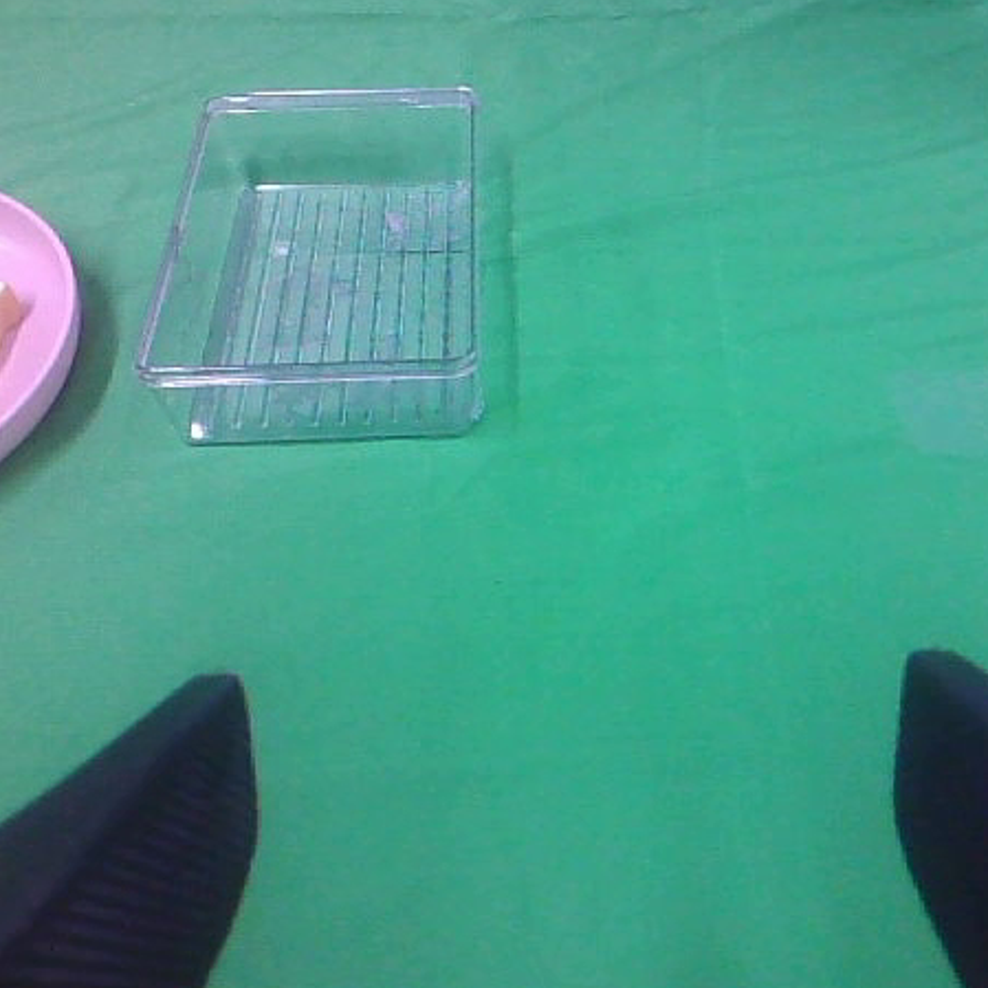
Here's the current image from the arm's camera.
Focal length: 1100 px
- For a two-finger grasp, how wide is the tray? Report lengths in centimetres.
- about 14.5 cm
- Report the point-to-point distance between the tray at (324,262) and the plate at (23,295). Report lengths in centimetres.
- about 13.5 cm
